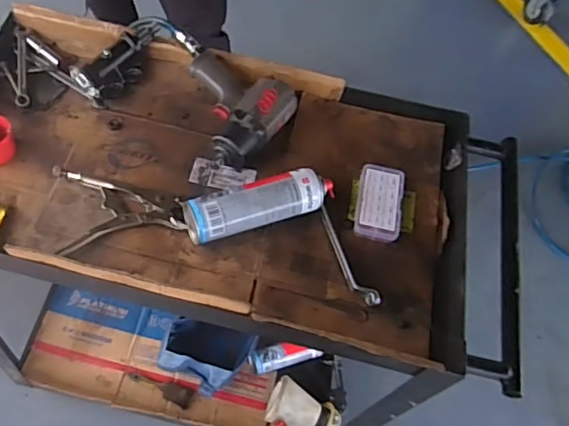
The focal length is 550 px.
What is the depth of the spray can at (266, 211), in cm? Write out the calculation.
Edges: (186, 224), (332, 183)
Actual span ≈ 22.2 cm
Span in pixels = √((332 − 186)² + (224 − 183)²) = 152 px
Depth = focal length × actual span ÷ span in pixels = 550 × 22.2 ÷ 152 = 80.3 cm
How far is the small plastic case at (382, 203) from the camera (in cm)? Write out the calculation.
Edges: (384, 166), (375, 240)
Actual span ≈ 11.4 cm
Span in pixels = √((384 − 375)² + (240 − 166)²) = 75 px
Depth = focal length × actual span ÷ span in pixels = 550 × 11.4 ÷ 75 = 83.6 cm
